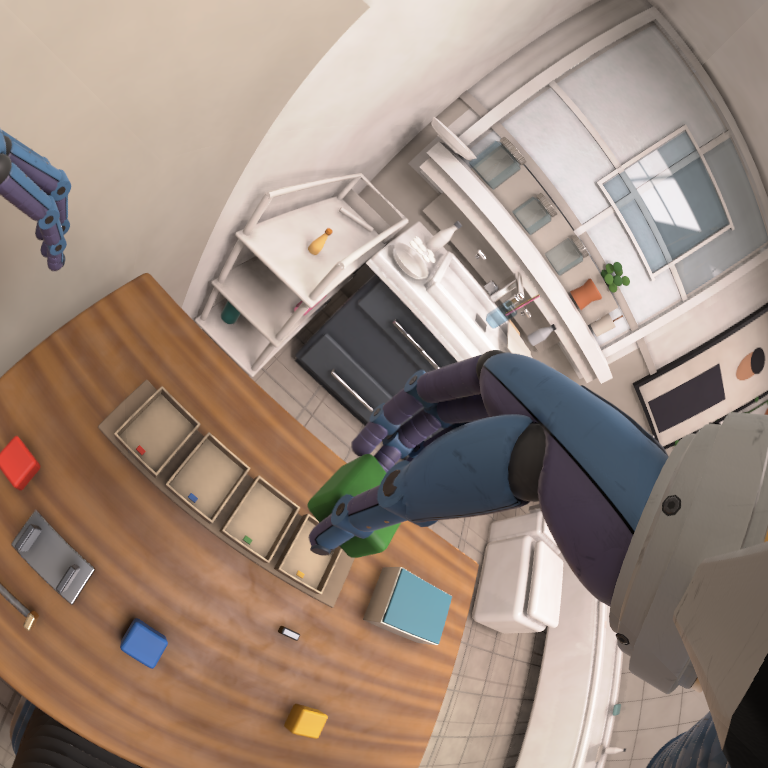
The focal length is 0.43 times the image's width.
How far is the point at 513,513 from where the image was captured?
7.581 ft

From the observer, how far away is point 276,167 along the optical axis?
0.700 metres

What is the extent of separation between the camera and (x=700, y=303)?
4.106 feet

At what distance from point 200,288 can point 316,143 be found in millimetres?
594

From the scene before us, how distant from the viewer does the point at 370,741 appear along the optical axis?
304 mm

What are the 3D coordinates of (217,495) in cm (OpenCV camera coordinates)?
(-21.7, 14.6, 37.7)

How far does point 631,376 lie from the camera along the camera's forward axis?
170.7 centimetres

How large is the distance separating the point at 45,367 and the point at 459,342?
1.132 meters

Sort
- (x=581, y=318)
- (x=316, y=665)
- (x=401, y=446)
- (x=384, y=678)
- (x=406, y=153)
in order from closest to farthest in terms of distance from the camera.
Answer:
(x=401, y=446)
(x=316, y=665)
(x=384, y=678)
(x=406, y=153)
(x=581, y=318)

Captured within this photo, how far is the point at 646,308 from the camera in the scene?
1.429 metres

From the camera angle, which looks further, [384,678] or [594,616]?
[594,616]

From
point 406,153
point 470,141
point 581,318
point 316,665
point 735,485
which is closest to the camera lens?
point 735,485

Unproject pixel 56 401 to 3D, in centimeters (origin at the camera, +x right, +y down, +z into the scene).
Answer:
(-41.3, 2.2, 27.0)

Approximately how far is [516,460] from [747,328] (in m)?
2.502

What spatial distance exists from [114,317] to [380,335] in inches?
39.71

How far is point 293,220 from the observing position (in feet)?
3.263

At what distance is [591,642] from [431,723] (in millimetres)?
1955

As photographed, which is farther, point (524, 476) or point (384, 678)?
point (384, 678)

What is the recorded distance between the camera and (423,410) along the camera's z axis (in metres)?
0.197

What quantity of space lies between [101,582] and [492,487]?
427mm

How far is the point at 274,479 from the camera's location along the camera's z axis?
0.451m

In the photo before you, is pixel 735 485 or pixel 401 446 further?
pixel 401 446

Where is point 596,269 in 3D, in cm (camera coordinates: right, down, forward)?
(111.1, -59.9, 140.9)
